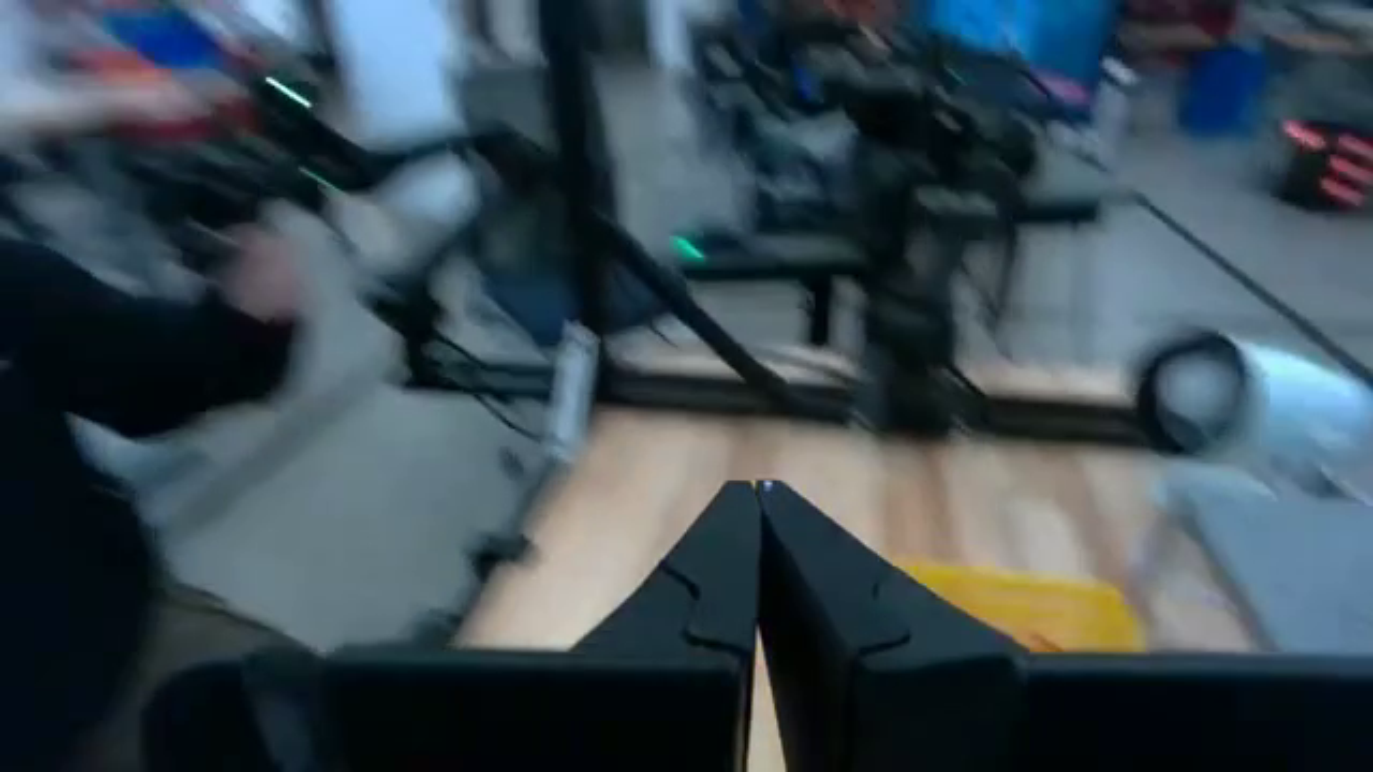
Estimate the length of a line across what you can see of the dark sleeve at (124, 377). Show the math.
True span ~ 12.9 cm
Edge pixels: (111, 428), (145, 299)
Span in the image = sqrt((145 - 111)**2 + (428 - 299)**2) = 133 px
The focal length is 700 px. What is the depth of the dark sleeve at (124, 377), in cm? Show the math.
Depth = focal length * true span / span in the image = 700 * 12.9 / 133 = 67.9 cm
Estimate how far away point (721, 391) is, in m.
0.84
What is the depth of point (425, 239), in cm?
82.1
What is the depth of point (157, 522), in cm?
195.0
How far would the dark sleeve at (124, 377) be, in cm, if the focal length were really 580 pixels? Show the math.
Depth = focal length * true span / span in the image = 580 * 12.9 / 133 = 56.3 cm
